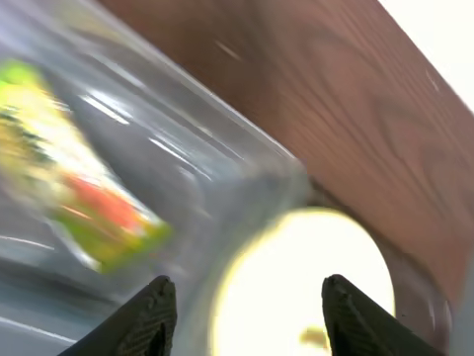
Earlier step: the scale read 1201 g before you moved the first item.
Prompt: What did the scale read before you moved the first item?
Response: 1201 g

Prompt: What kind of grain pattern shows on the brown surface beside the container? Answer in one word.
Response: Wood

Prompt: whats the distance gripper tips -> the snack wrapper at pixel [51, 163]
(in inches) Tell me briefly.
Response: The distance from the fingertips to the snack wrapper at pixel [51, 163] is 6.6 inches.

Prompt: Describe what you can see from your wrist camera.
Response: A greyish plastic container on a brown surface holds a colourful packet in yellow, green, red and white. A pale, rounded object sits close to my two black gripper fingers at the bottom of the view. The picture is quite blurry.

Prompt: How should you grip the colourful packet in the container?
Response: Gently, without crushing it

